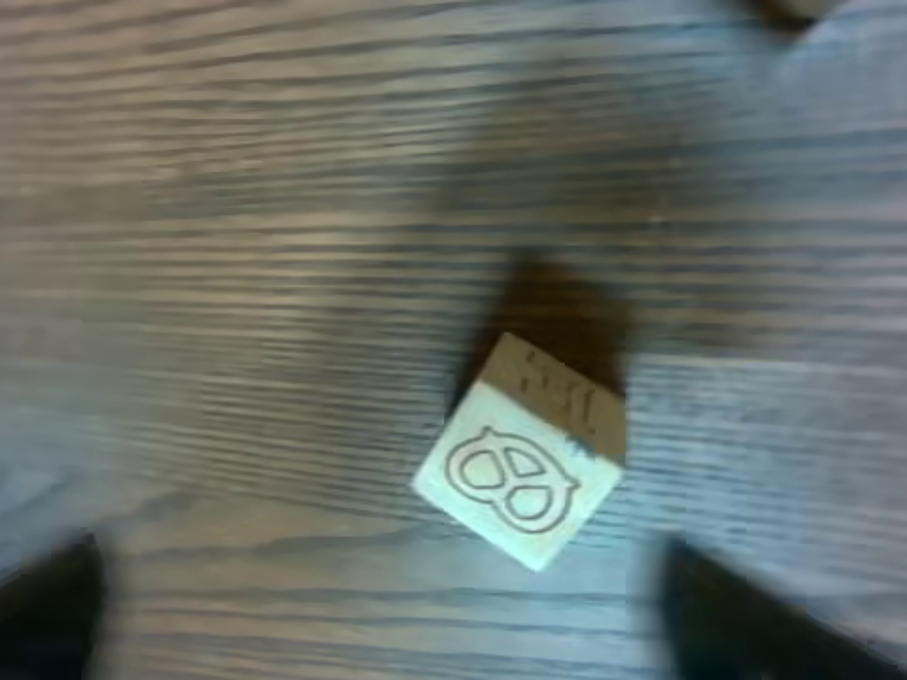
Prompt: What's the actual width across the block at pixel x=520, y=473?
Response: about 2.9 centimetres

